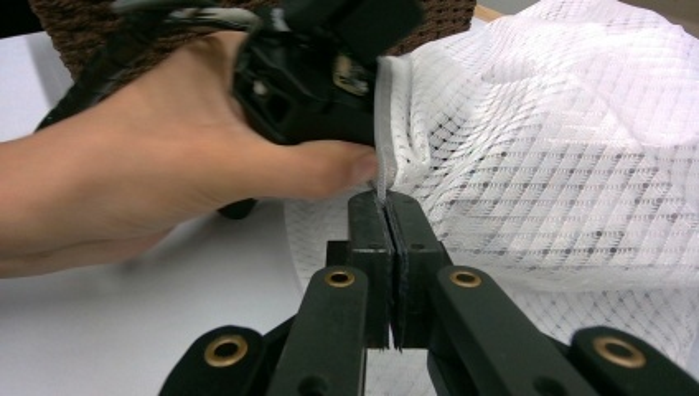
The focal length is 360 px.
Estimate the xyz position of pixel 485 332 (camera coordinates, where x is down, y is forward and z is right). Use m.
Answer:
(0.021, 0.055, 0.021)

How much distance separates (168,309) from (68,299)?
5.3 centimetres

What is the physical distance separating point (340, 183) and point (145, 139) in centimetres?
7.3

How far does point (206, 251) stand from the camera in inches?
7.84

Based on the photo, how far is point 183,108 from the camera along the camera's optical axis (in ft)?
0.453

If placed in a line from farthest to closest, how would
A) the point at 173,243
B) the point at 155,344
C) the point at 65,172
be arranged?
the point at 173,243, the point at 155,344, the point at 65,172

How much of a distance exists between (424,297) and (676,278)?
0.130 metres

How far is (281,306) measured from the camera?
0.583 feet

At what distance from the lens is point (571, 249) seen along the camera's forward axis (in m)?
0.140

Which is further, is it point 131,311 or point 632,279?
point 131,311

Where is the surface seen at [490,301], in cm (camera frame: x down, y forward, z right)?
(1.8, 6.2, 2.5)

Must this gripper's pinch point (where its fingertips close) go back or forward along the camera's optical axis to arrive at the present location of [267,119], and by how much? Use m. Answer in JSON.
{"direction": "forward", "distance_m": 0.022}

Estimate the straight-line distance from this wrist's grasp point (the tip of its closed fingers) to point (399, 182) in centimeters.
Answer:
3.4

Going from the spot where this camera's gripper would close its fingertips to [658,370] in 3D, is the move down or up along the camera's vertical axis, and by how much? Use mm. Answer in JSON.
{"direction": "down", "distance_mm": 17}

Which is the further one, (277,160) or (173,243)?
(173,243)

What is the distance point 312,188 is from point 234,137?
35 millimetres

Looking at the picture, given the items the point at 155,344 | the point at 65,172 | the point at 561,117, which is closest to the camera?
the point at 65,172

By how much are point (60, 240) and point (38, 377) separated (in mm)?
74

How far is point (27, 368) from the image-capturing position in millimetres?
158

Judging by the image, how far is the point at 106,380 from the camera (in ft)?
0.508

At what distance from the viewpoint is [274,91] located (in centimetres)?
12.9

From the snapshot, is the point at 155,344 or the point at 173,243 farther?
the point at 173,243

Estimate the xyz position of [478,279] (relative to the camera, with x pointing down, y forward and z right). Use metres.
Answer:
(0.016, 0.069, 0.025)

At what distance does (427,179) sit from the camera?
147mm

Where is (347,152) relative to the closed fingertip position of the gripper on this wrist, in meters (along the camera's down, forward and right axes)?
(-0.024, 0.030, -0.009)

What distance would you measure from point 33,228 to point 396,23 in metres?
0.145

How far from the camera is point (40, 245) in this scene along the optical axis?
130mm
